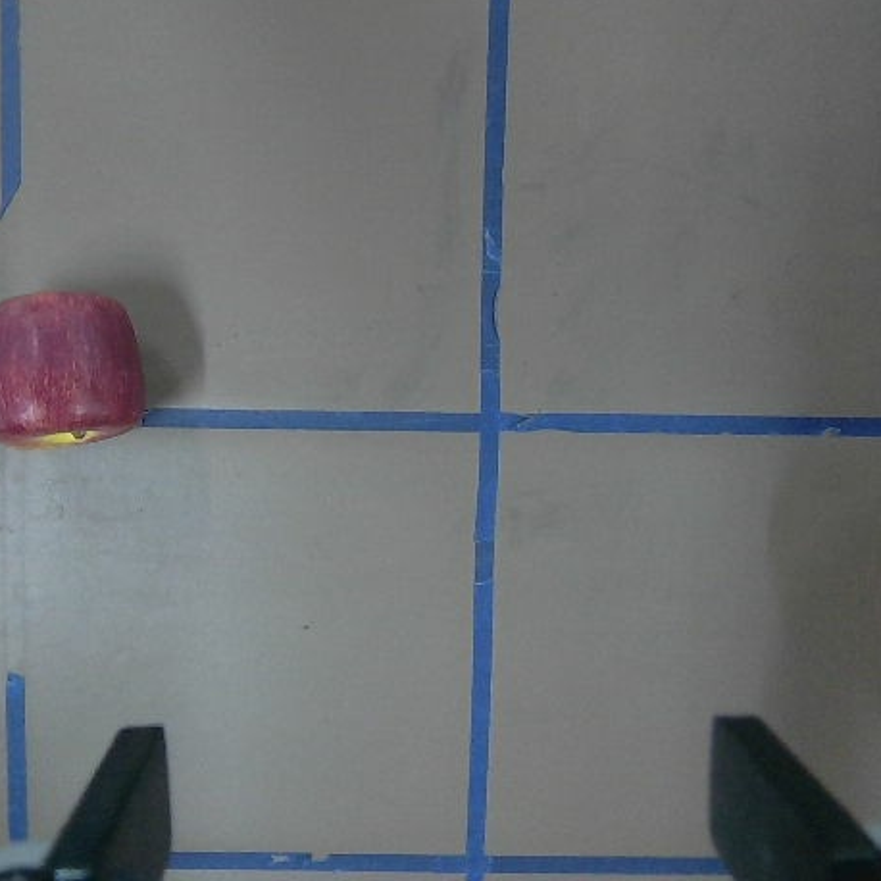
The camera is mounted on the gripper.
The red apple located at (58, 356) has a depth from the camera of 40.3 cm.
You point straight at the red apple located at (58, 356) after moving 15.2 cm left and 5.9 cm up.
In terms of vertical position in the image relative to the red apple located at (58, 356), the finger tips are further down.
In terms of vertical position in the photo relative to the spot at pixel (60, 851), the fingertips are further up.
